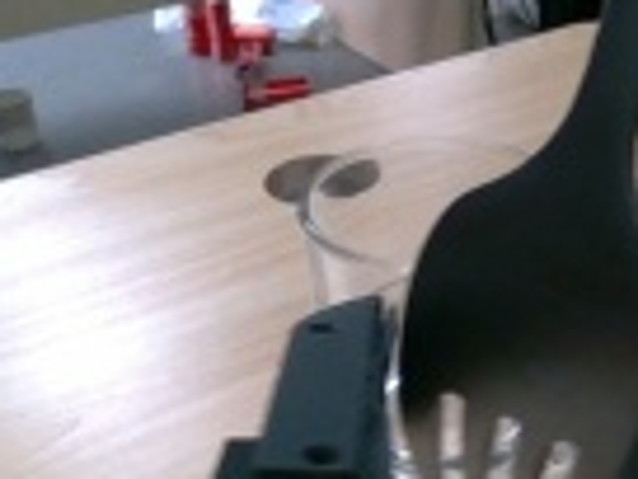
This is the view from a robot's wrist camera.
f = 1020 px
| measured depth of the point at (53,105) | 87.5 in |
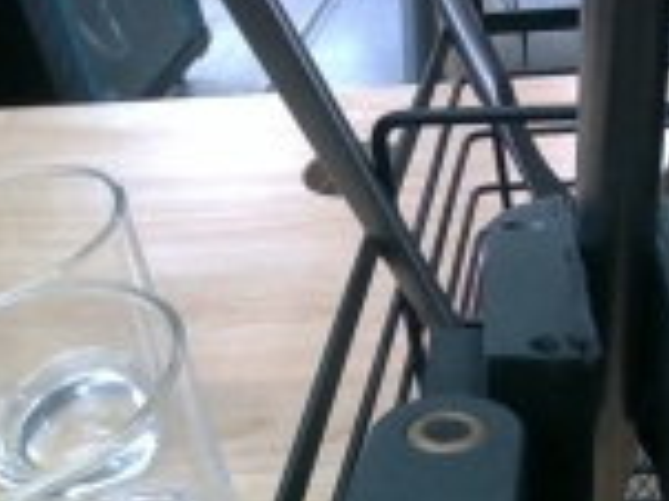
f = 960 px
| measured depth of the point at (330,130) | 6.5 in |
